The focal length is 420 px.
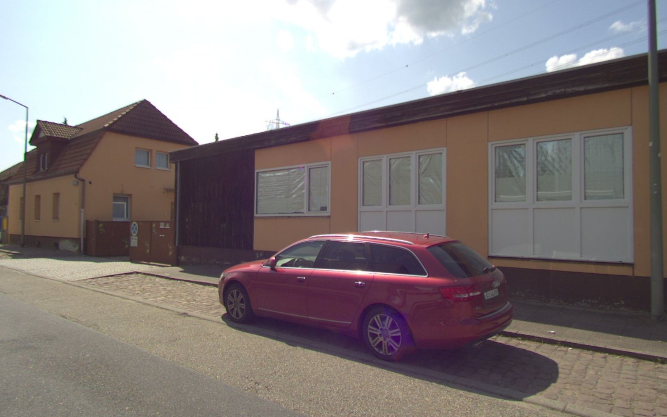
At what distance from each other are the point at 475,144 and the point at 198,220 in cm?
952

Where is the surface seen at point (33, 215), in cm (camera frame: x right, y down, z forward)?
(-1799, 38, 2431)

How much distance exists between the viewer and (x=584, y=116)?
733cm

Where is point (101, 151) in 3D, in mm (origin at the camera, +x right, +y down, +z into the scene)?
(-11997, -2853, 21122)

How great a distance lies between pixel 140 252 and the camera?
55.1 ft

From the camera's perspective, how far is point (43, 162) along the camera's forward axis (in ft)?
79.1

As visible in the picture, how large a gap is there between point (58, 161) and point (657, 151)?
85.0 feet

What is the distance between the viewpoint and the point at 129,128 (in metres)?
21.9

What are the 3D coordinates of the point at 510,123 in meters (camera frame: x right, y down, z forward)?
(3.32, -1.54, 8.04)

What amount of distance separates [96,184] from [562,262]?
21.0m

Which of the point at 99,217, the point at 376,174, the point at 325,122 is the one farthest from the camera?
the point at 99,217

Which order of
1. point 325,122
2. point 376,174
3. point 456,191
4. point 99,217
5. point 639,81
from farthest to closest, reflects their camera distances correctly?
1. point 99,217
2. point 325,122
3. point 376,174
4. point 456,191
5. point 639,81

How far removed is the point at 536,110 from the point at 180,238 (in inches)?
468

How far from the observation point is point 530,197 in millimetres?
7851

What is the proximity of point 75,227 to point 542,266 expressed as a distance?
20664 millimetres

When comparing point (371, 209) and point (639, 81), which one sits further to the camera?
point (371, 209)

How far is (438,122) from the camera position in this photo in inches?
353

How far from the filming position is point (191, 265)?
498 inches

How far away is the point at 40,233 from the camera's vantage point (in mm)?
23673

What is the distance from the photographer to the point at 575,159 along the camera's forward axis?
7423 millimetres

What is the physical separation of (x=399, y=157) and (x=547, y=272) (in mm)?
3741

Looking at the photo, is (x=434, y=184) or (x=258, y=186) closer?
(x=434, y=184)

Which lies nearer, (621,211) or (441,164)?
(621,211)
